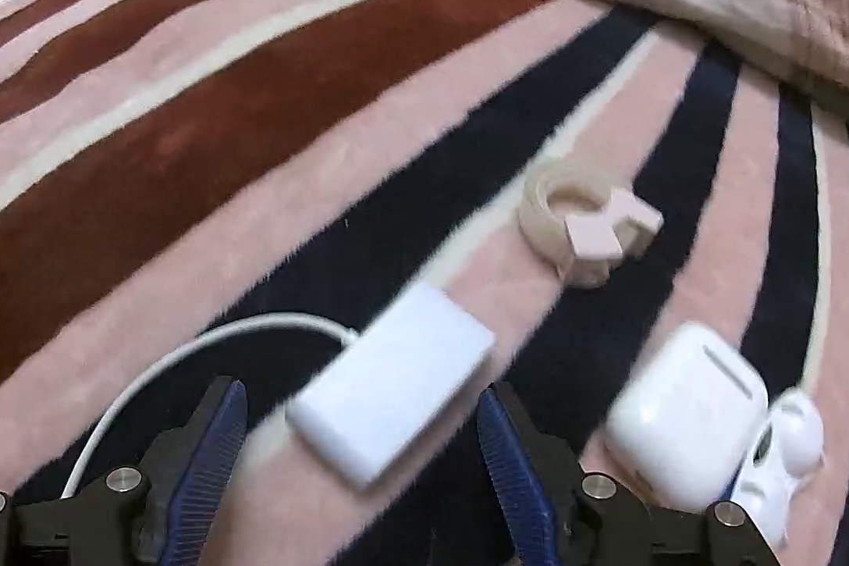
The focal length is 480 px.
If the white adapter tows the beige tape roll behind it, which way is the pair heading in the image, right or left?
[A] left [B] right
A
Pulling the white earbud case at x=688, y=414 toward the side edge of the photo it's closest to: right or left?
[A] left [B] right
B
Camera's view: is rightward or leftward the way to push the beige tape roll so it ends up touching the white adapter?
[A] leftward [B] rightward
A
